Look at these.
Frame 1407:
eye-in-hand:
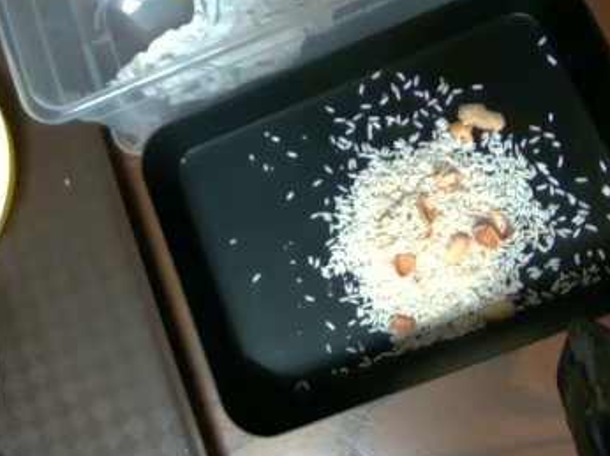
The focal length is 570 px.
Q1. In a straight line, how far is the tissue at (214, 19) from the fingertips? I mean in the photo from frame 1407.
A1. ~12.0in.

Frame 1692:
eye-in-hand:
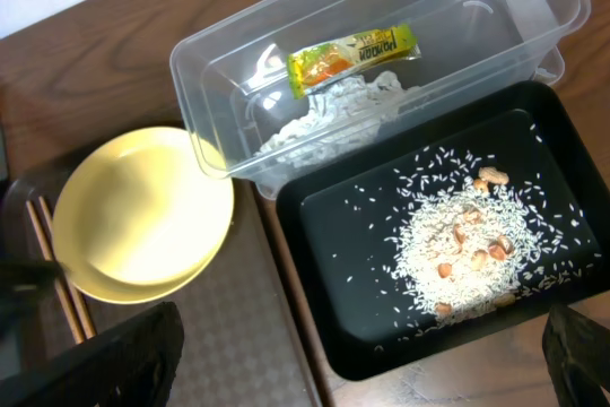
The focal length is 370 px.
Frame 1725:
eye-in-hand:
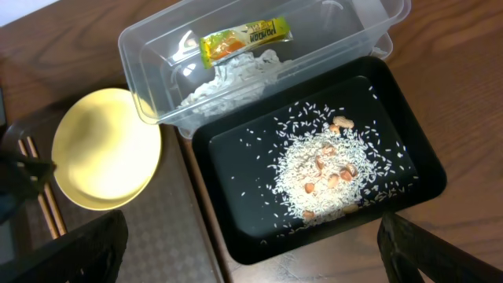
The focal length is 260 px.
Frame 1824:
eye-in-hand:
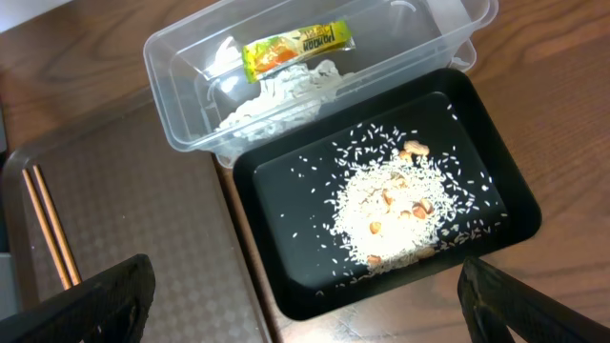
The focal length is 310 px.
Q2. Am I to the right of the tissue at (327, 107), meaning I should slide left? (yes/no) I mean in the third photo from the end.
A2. Yes.

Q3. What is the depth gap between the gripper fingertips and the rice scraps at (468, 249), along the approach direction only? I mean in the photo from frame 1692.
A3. ~8.8in.

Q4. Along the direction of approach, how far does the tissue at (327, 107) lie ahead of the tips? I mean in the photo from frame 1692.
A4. ~12.0in.

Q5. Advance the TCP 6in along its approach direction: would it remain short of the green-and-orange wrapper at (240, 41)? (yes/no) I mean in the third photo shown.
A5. Yes.

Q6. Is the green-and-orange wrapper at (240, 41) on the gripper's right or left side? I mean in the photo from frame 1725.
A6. Left.

